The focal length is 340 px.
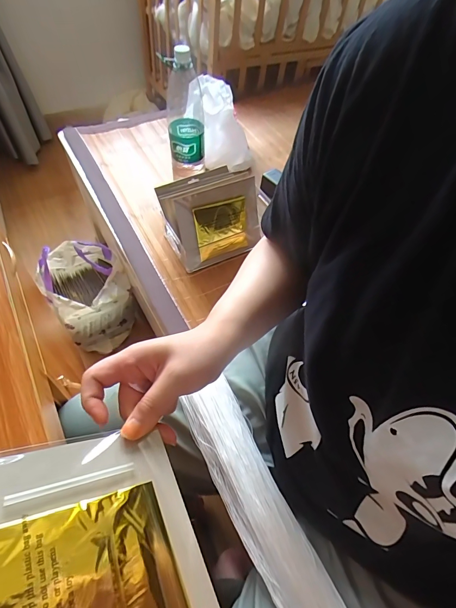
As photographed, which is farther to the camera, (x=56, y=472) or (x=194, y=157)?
(x=194, y=157)

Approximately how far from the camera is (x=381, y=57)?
0.211 metres

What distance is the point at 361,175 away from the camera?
0.772 ft

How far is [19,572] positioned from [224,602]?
601mm

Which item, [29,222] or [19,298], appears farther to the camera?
[29,222]

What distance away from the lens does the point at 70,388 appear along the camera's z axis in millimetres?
547

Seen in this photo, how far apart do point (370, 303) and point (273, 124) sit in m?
1.152

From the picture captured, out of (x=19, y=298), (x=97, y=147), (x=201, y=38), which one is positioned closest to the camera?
(x=19, y=298)

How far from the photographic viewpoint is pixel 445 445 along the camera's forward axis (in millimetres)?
236

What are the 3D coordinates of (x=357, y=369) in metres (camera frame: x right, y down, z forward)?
(0.106, 0.054, 0.281)

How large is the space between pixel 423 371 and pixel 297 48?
1.405 metres

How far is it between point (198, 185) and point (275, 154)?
1.319 feet

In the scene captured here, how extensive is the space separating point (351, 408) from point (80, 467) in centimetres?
22.3

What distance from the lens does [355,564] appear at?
366 millimetres

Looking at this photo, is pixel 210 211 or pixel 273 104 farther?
pixel 273 104

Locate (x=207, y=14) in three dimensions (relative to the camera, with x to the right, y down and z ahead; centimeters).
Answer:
(-6.1, -86.6, 102.7)

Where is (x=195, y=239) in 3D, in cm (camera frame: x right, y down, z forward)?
(-7.1, -14.0, 74.7)

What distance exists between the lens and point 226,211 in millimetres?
749

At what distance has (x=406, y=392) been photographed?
252 mm

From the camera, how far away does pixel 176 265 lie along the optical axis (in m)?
0.793

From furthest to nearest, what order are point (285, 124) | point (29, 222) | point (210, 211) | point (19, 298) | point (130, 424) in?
point (29, 222), point (285, 124), point (210, 211), point (19, 298), point (130, 424)

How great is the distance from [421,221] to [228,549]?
0.842 metres

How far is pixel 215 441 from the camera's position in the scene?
42.4 cm
